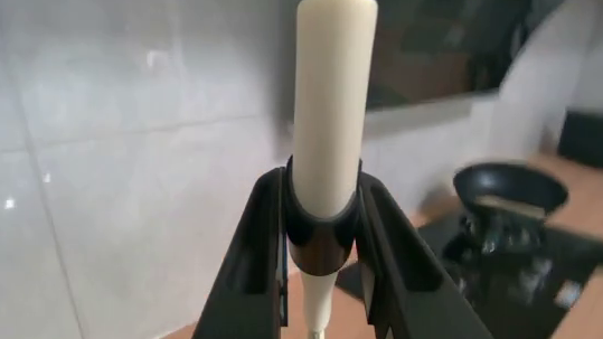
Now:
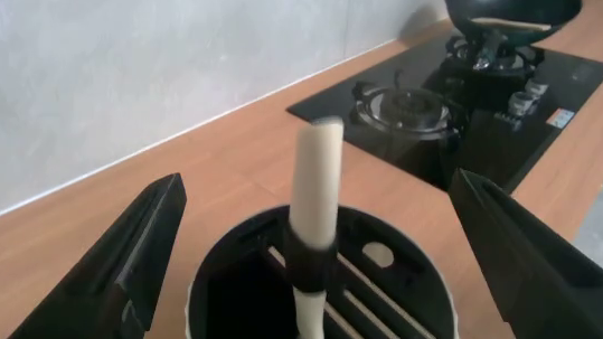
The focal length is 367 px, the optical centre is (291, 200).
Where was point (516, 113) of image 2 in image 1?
[526, 287]
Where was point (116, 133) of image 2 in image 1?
[192, 298]
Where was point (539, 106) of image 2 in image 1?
[547, 282]
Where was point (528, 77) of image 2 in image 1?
[534, 253]
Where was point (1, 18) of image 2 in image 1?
[138, 224]
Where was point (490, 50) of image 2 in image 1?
[496, 232]
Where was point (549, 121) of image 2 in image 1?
[558, 298]
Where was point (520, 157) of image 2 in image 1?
[534, 331]
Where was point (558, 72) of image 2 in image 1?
[561, 248]
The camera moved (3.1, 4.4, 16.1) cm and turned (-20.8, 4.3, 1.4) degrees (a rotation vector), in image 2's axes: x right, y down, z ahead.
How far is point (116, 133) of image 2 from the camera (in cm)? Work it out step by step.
In image 1: (192, 298)
Lens distortion: small
With the camera's turn undone = (192, 298) rotated by (20.8, -4.3, -1.4) degrees = (166, 166)
Parallax in x = 166 − 116 = 50 px
Pixels from centre = 166 − 291 = -125 px
Depth = (focal length × move right − pixels from centre × move ahead) / parallax = (367 × 3.1 − (-125) × 16.1) / 50 = (1137.7 − (-2012.5)) / 50 = 3150.2 / 50 = 63.0 cm
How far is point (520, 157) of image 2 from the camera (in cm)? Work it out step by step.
In image 1: (534, 331)
Lens distortion: small
With the camera's turn undone = (534, 331) rotated by (20.8, -4.3, -1.4) degrees = (486, 185)
Parallax in x = 486 − 520 = -34 px
Pixels from centre = 486 − 291 = 195 px
Depth = (focal length × move right − pixels from centre × move ahead) / parallax = (367 × 3.1 − 195 × 16.1) / (-34) = (1137.7 − 3139.5) / (-34) = -2001.8 / (-34) = 58.9 cm
